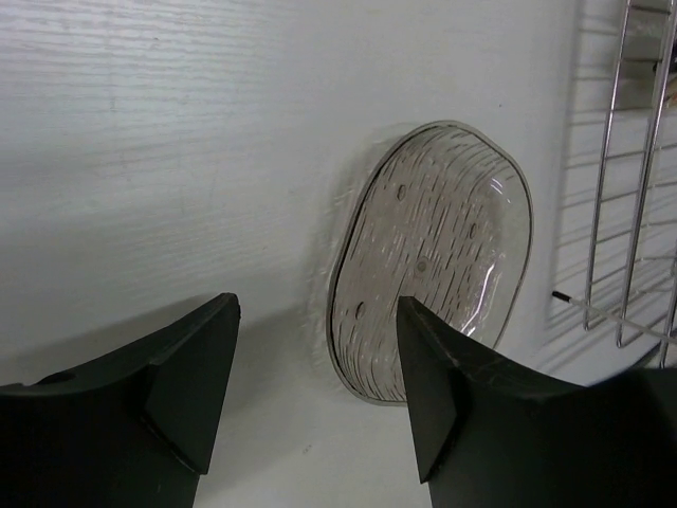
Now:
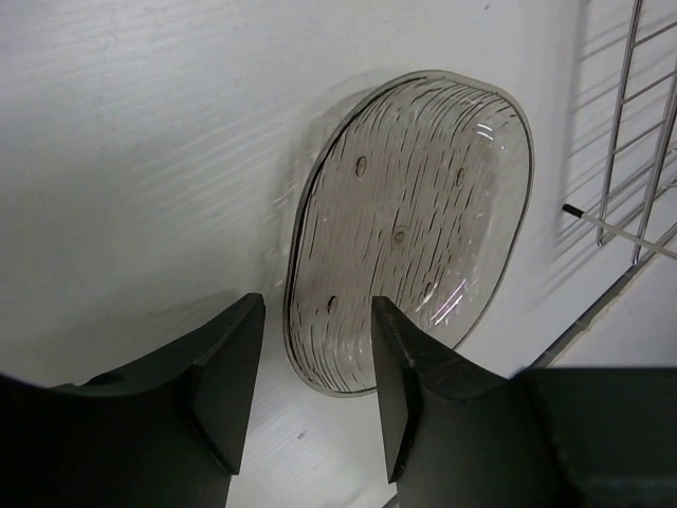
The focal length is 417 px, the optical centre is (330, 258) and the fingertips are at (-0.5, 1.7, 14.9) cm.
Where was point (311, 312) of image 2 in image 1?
[343, 310]
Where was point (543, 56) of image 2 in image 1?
[539, 155]
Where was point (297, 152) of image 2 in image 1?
[358, 164]
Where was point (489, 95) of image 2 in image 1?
[502, 160]
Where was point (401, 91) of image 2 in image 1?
[438, 139]
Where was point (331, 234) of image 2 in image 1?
[371, 242]
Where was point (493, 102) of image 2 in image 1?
[505, 168]
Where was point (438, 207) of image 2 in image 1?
[454, 252]
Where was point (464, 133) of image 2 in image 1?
[480, 193]
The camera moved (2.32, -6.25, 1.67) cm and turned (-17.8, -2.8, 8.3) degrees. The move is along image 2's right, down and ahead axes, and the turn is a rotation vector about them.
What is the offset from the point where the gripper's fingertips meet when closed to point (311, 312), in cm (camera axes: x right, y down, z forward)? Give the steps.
Same point in image 1: (343, 310)
Lens distortion: small
With the camera's turn undone = (343, 310) rotated by (17.8, 2.8, -8.3) degrees = (362, 176)
Shift in y = 176 − 312 = -136 px
Pixels from centre = 176 − 258 = -82 px
Depth = (focal length × move down − pixels from centre × move ahead) ÷ shift = (417 × (-6.25) − (-82) × 1.67) ÷ (-136) = (-2606.25 − (-136.94)) ÷ (-136) = -2469.31 ÷ (-136) = 18.2 cm
Right of the camera = (x − centre x) × depth ÷ focal length = (311 − 330) × 18.2 ÷ 417 = -0.8 cm
Down from the camera = (y − centre y) × depth ÷ focal length = (312 − 258) × 18.2 ÷ 417 = 2.4 cm
From the fingertips = (right, down, depth) − fingertips = (-0.8, 2.4, 18.2) − (-0.5, 1.7, 14.9) = (-0.3, 0.7, 3.3) cm
Would closing now pinch that exact spot? no
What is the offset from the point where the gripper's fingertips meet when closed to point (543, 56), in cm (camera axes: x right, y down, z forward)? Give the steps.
Same point in image 1: (539, 155)
Lens distortion: small
With the camera's turn undone = (539, 155) rotated by (17.8, 2.8, -8.3) degrees = (570, -43)
Shift in y = -43 − 56 = -99 px
Pixels from centre = -43 − 258 = -301 px
Depth = (focal length × move down − pixels from centre × move ahead) ÷ shift = (417 × (-6.25) − (-301) × 1.67) ÷ (-99) = (-2606.25 − (-502.67)) ÷ (-99) = -2103.58 ÷ (-99) = 21.2 cm
Right of the camera = (x − centre x) × depth ÷ focal length = (543 − 330) × 21.2 ÷ 417 = 10.8 cm
Down from the camera = (y − centre y) × depth ÷ focal length = (56 − 258) × 21.2 ÷ 417 = -10.3 cm
From the fingertips = (right, down, depth) − fingertips = (10.8, -10.3, 21.2) − (-0.5, 1.7, 14.9) = (11.3, -12.0, 6.3) cm
Would closing now pinch that exact spot? no
